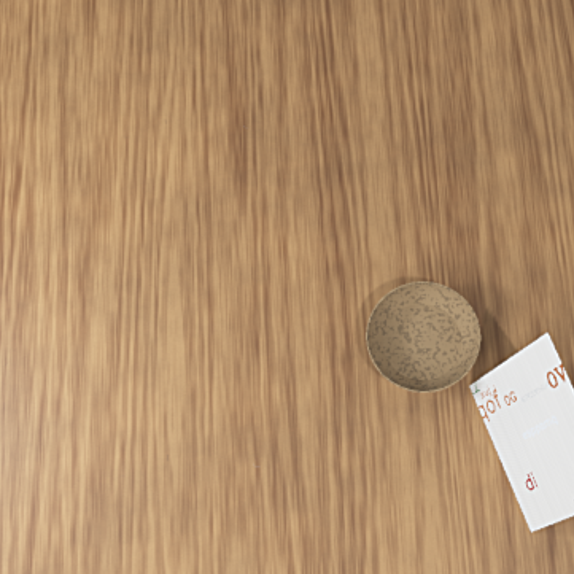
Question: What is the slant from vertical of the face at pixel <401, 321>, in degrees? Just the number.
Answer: 89

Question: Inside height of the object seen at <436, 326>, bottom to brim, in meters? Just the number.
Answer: 0.018

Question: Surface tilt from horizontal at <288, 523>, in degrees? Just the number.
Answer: 0

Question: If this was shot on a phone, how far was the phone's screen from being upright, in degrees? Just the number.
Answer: 72

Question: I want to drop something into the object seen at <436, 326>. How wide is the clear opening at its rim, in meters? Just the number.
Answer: 0.089

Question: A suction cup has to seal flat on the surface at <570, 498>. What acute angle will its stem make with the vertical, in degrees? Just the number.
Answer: 63

